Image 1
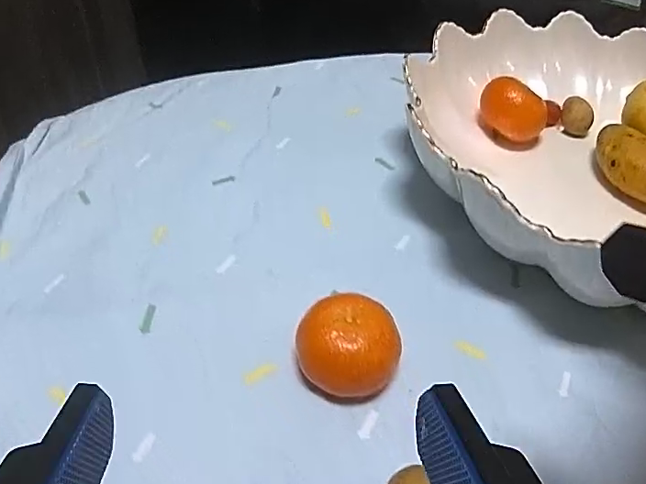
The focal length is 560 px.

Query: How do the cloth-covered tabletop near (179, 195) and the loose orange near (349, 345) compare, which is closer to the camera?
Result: loose orange
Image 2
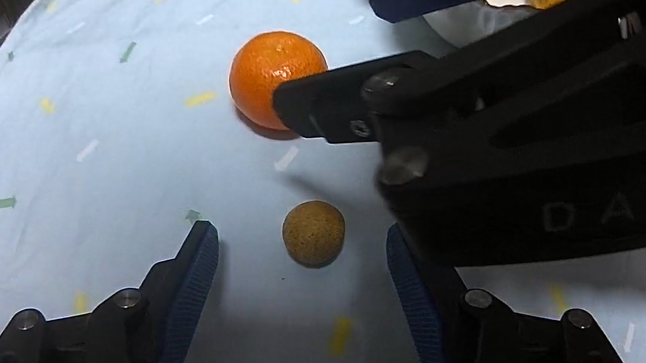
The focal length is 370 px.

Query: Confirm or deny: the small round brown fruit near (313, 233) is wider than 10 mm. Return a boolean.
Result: True
